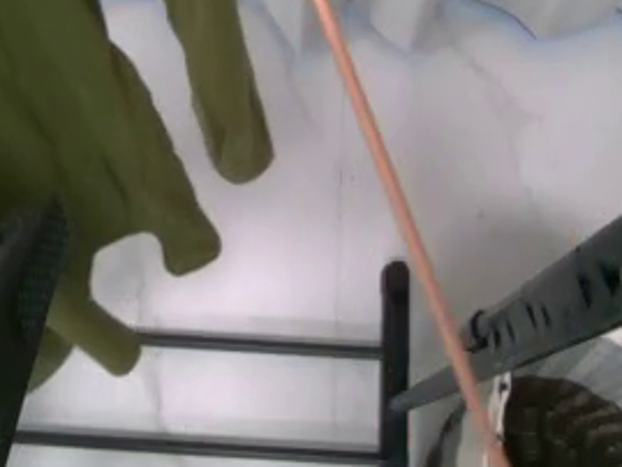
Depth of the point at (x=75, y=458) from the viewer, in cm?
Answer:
100.8
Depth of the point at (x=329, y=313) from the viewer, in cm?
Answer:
107.2
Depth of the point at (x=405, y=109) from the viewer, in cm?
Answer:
116.5
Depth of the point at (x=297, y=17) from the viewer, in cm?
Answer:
109.4
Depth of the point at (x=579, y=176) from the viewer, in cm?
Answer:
115.5
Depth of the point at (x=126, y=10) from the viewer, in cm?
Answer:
119.3
